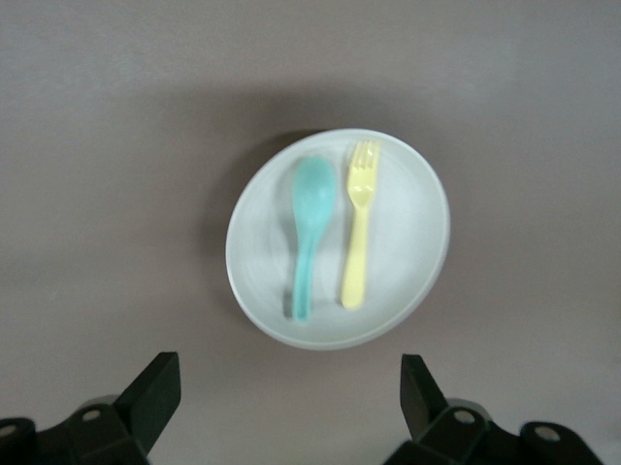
> vertical gripper-frame offset to the spoon in centimeters? Answer in JSON. Count down as positive.
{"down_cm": -9.6}
> Would the spoon remain out ahead of the end effector after it moves 9 cm forward? Answer in JSON.
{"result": true}
> distance gripper fingertips→the plate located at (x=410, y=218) in centimeters? Answer in JSON.
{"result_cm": 22.6}
> Relative to the gripper's current aim, how far over and up or down is the fork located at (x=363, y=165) in centimeters? Answer in JSON. Use signs: + is right and down.
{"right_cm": 5.2, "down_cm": -10.9}
> How much further along its pointing direction must the tool tip go to reach the level of the fork in centimeters? Answer in JSON.
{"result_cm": 16.3}
> Does the spoon lie on the left-hand or right-hand side of the gripper? Answer in JSON.
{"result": "right"}
